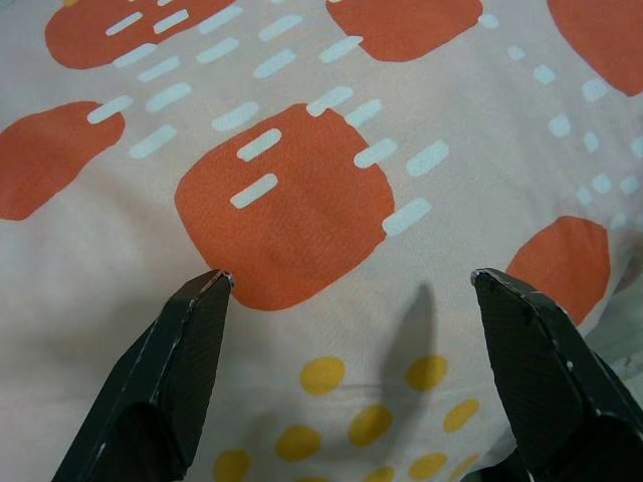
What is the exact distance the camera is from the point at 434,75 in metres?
0.148

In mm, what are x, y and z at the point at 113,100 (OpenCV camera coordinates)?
(-79, -52, 150)

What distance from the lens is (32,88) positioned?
16.0 centimetres

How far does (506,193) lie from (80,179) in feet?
0.492

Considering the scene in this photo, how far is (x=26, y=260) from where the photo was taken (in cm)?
13.7

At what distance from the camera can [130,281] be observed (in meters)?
0.134

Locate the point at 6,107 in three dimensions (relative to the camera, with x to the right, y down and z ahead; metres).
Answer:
(-0.126, -0.053, 0.160)

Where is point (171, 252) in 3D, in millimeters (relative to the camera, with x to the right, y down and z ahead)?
(-51, 4, 134)

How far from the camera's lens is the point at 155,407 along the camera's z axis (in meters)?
0.065

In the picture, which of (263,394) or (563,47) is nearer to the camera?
(263,394)

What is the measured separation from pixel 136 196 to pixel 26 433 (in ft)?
0.272

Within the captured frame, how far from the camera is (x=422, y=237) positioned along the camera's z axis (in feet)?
0.446

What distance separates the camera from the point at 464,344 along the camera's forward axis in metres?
0.139

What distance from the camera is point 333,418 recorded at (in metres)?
0.132

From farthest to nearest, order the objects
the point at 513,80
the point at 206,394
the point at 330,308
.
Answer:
the point at 513,80, the point at 330,308, the point at 206,394

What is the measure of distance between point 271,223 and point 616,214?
0.136 m

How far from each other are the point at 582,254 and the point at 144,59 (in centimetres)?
18.4

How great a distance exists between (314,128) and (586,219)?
108 mm

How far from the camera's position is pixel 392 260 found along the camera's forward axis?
0.134 meters

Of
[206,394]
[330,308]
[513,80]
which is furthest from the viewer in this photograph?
[513,80]

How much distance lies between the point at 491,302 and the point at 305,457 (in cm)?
8.3

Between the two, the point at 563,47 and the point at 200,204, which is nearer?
the point at 200,204

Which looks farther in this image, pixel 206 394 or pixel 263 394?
pixel 263 394
